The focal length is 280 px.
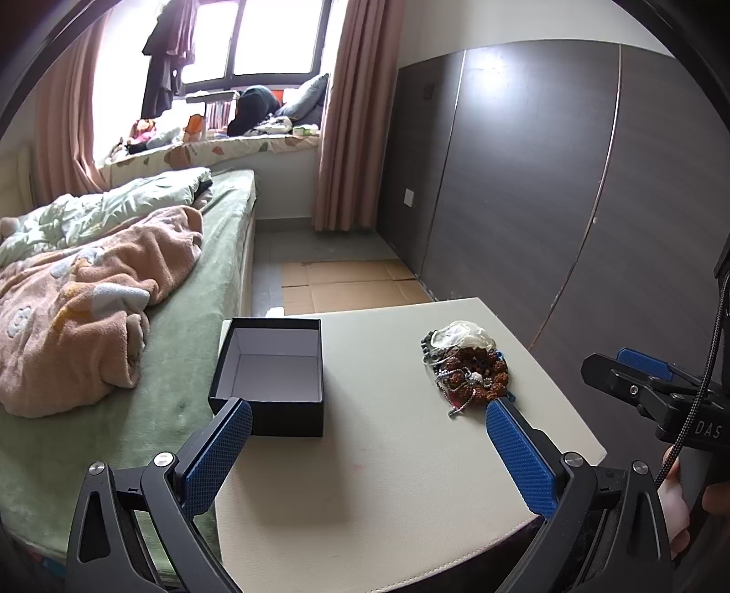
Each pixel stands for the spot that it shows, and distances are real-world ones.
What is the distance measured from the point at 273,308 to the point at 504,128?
111.7cm

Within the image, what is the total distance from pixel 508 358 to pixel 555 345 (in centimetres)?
43.9

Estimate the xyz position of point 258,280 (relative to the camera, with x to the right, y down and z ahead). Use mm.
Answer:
(-516, -177, 1263)

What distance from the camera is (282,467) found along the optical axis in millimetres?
223

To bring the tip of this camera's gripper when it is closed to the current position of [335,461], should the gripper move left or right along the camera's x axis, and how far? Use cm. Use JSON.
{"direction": "left", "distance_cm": 3.0}

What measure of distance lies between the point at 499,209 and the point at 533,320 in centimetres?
38.5

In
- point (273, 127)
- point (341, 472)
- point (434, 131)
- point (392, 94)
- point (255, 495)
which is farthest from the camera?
point (273, 127)

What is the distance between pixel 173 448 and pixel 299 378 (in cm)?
16.5

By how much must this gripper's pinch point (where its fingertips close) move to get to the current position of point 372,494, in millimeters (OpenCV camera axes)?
(5, 122, 84)

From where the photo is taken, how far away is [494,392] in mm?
302

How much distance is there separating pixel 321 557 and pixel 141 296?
398 mm

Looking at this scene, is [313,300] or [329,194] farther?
[329,194]

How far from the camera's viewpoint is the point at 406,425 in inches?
10.97

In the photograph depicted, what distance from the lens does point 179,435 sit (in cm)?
22.2

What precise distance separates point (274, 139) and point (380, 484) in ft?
5.732

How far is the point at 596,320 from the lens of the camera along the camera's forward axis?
53.0 centimetres

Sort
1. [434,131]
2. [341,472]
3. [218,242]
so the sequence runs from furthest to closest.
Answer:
[434,131], [218,242], [341,472]

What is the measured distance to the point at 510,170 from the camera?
0.733 m

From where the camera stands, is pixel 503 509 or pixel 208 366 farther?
pixel 208 366

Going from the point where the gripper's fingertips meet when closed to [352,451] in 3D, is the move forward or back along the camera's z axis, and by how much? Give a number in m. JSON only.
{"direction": "forward", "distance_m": 0.117}

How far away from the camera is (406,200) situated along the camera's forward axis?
56.28 inches

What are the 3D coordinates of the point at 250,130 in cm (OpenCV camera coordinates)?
(-75.6, -121.3, 141.4)

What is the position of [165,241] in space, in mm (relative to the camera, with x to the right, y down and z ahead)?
(-377, -142, 414)

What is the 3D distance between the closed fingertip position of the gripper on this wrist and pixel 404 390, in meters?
0.199

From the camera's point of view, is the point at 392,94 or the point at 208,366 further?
the point at 392,94

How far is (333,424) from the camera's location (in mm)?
270

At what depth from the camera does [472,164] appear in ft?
2.946
